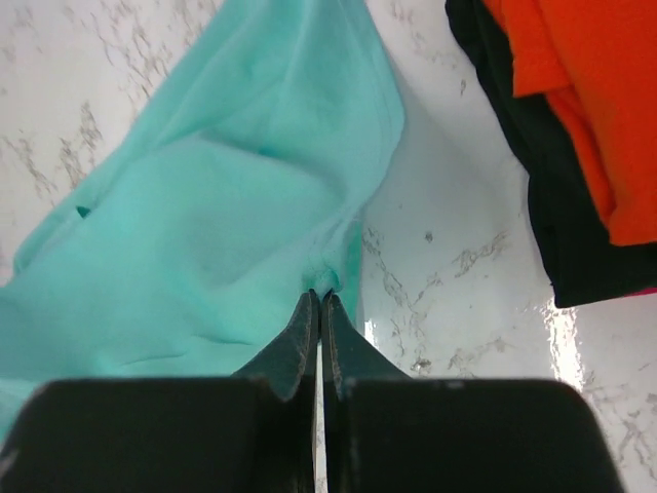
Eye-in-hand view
The depth of the spot at pixel [532, 270] is 232 mm.
Of the spot at pixel [369, 374] and the spot at pixel [228, 130], the more remote from the camera is the spot at pixel [228, 130].
Of the spot at pixel [15, 251] and the spot at pixel [559, 69], the lower depth value goes to the spot at pixel [559, 69].
Measured in 3D, the distance from the spot at pixel [15, 251] to the spot at pixel [228, 130] is 280 mm.
From where the picture was taken, the spot at pixel [381, 269] is about 270 mm away.
In this image, the depth of the spot at pixel [233, 257] is roughly 307 mm.
